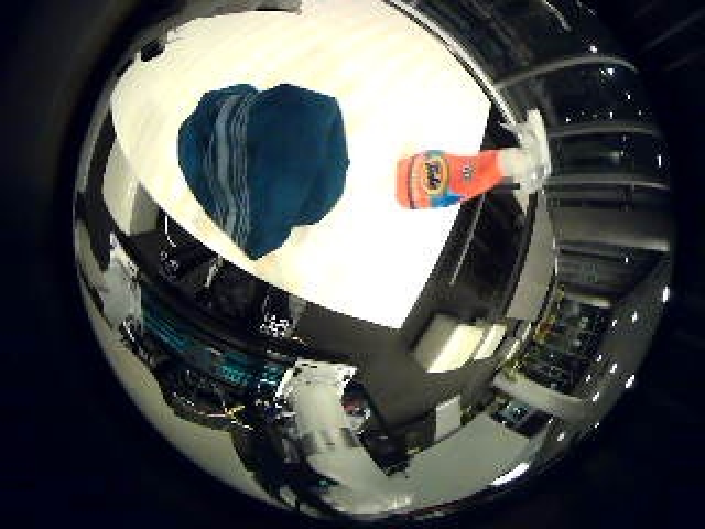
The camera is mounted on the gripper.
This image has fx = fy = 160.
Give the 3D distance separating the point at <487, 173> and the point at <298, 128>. approx. 25 cm
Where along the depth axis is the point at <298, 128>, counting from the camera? approx. 19 cm
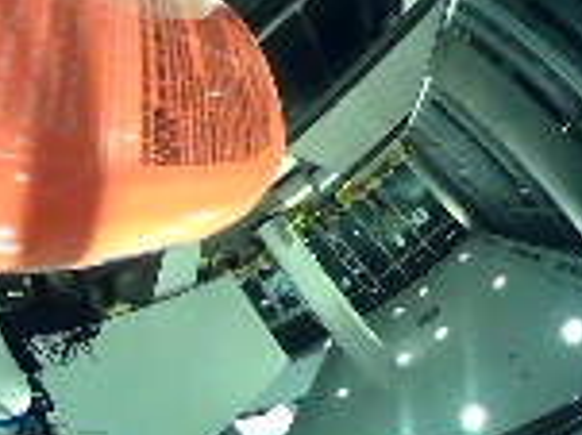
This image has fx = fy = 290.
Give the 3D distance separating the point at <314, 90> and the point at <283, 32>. approx. 101 cm
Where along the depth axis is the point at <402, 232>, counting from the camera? approx. 583 cm
